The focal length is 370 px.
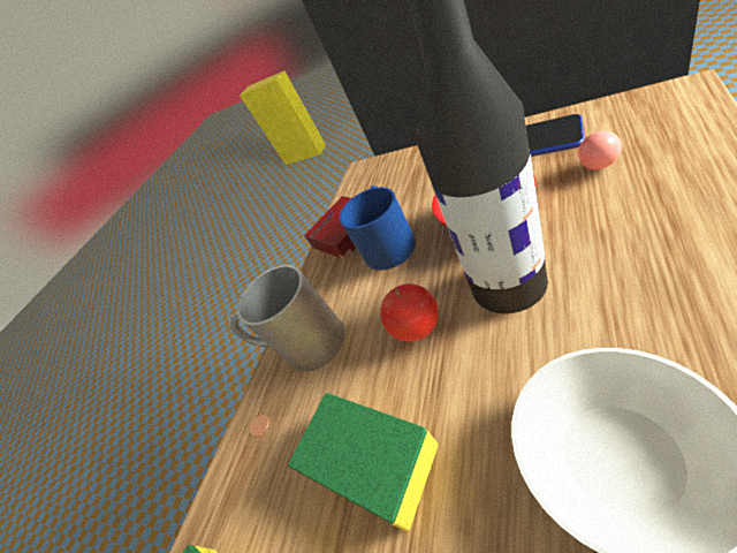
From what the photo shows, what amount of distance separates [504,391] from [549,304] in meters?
0.097

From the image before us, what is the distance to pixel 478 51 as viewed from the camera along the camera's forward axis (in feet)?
0.753

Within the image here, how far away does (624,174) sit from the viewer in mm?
422

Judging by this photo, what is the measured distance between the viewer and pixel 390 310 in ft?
1.199

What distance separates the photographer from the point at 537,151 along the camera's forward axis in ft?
1.644

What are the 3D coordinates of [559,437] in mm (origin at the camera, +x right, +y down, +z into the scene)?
(142, 119, 278)

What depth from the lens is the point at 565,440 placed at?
10.88 inches

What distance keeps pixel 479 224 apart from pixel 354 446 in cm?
20.6

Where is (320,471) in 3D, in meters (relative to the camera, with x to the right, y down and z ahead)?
(-0.039, 0.159, 0.305)

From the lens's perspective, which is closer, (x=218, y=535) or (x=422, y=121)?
(x=422, y=121)

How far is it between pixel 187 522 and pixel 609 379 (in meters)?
0.404

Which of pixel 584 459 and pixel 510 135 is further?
pixel 584 459

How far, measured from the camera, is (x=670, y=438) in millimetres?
252

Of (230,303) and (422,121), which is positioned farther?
(230,303)

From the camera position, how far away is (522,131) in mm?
253

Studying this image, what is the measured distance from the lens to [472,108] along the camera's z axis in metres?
0.234

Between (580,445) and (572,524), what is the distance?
0.203ft
